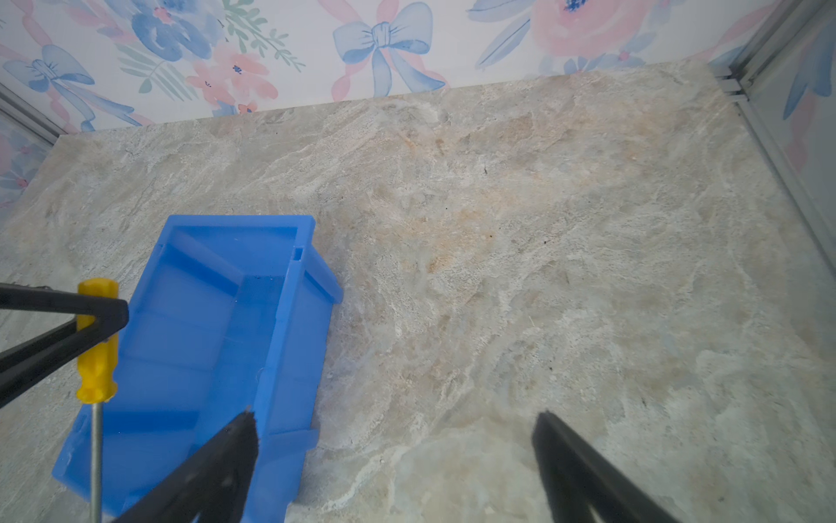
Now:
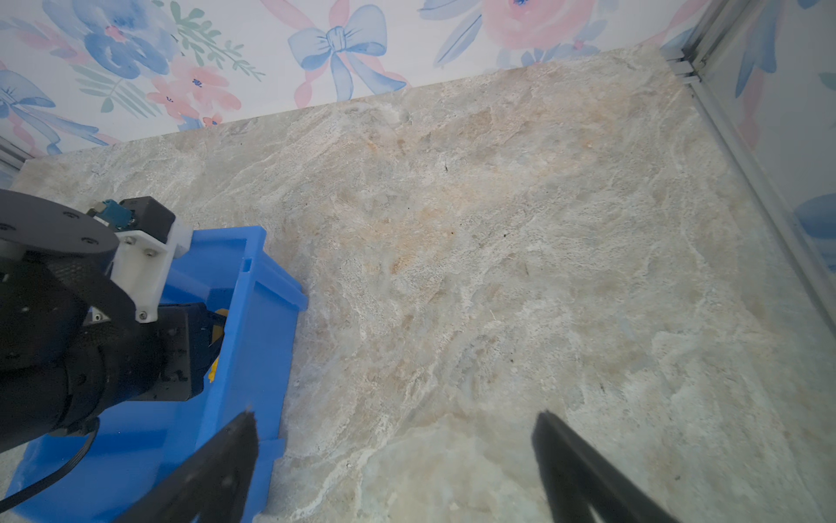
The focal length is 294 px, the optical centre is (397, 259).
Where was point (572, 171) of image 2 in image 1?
[615, 183]
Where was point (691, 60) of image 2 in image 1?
[739, 79]
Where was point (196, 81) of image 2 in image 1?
[236, 68]
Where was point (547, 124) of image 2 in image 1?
[589, 134]
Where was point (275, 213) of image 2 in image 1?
[310, 204]
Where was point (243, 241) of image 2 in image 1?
[293, 229]
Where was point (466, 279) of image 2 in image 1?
[505, 283]
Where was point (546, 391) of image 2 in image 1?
[586, 402]
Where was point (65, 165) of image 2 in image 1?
[98, 143]
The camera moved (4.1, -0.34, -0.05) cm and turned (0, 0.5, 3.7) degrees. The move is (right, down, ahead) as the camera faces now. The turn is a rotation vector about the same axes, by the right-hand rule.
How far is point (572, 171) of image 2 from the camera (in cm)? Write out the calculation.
In image 1: (615, 183)
Lens distortion: small
Without the rotation = (615, 183) rotated by (0, -0.5, -3.7) degrees = (606, 170)
Parallax in x = 606 - 572 = 34 px
Pixels from centre = 606 - 397 = 209 px
Depth = (focal length * move right - pixels from centre * move ahead) / parallax = (294 * 4.1 - 209 * (-0.05)) / 34 = (1205.4 - (-10.45)) / 34 = 1215.85 / 34 = 35.8 cm
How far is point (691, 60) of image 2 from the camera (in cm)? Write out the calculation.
In image 1: (739, 79)
Lens distortion: small, but non-square pixels can throw off triangulation
Depth ≈ 41.5 cm
